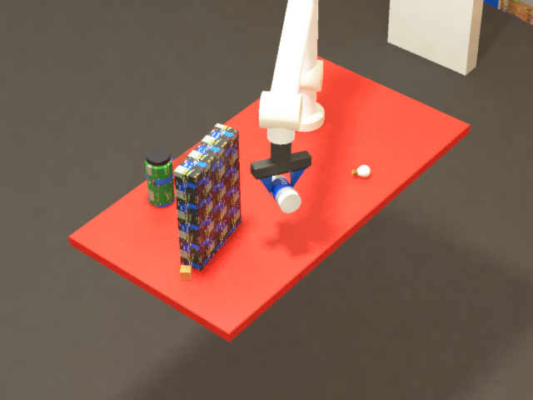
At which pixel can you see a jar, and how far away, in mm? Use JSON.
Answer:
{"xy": [160, 177], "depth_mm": 3257}

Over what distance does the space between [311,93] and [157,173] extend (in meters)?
0.510

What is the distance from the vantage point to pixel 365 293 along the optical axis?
4.304 m

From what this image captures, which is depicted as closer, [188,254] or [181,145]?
[188,254]

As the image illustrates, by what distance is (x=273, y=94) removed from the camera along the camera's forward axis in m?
2.997

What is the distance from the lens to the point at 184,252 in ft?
10.299

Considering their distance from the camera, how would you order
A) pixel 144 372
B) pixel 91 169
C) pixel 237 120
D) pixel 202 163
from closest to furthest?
pixel 202 163
pixel 237 120
pixel 144 372
pixel 91 169

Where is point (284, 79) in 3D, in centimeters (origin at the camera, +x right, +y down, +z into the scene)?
(4.1, -27.7, 303.7)

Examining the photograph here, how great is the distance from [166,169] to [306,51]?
0.494 metres

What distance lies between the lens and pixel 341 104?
11.971ft

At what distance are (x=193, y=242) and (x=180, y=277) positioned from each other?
9.5cm

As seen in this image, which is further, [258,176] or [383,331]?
[383,331]

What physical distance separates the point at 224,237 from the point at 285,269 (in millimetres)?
177

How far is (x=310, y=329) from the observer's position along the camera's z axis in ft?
13.729

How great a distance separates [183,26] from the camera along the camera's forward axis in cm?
551.0

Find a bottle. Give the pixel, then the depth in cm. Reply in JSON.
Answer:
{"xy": [285, 194], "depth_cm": 308.1}

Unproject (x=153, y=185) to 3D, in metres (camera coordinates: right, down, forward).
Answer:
(-0.280, -0.036, 3.278)

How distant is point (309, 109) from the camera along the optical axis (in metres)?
3.534

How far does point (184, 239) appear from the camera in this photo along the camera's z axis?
311.1 centimetres
